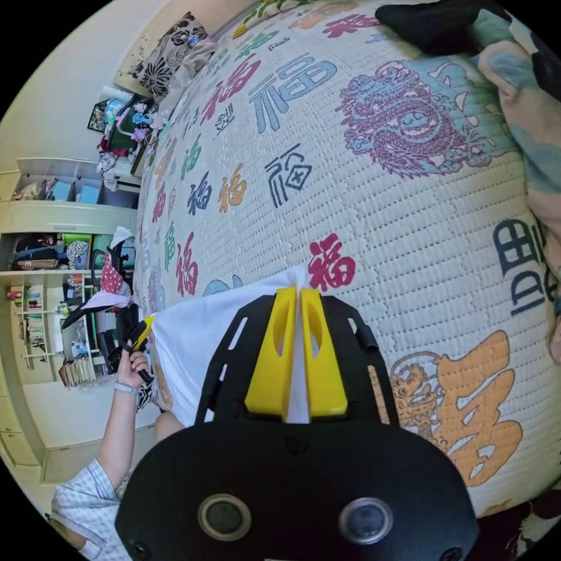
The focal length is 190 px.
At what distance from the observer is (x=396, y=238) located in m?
0.109

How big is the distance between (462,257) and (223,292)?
0.713 feet

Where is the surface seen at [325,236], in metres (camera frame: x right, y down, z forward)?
(0.034, -0.034, 0.143)

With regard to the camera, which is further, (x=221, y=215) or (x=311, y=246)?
(x=221, y=215)

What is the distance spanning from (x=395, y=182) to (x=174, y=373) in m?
0.446

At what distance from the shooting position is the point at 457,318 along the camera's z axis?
0.271 ft

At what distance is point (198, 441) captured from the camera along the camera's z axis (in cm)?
4.1

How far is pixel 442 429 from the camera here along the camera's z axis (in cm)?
7.7

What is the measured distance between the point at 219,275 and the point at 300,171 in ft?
0.485

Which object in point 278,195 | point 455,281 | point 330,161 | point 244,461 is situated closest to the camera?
point 244,461

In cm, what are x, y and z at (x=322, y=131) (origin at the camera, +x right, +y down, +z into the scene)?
(3.4, -13.6, 14.4)

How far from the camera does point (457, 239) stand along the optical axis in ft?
0.276

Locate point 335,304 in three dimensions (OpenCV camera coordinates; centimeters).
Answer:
(2.9, 1.3, 10.0)

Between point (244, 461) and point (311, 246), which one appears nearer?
point (244, 461)

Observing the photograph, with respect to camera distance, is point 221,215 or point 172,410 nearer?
point 221,215

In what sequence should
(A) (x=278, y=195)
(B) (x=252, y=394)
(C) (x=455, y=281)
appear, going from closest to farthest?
(B) (x=252, y=394) → (C) (x=455, y=281) → (A) (x=278, y=195)

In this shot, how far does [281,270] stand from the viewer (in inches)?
6.72

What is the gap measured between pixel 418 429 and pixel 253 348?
5.16 inches

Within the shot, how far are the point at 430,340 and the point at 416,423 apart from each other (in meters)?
0.063

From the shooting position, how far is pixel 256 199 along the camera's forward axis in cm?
19.2

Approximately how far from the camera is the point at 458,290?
8.3 centimetres

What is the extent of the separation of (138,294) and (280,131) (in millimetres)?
707

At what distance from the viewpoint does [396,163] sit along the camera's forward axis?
107 millimetres
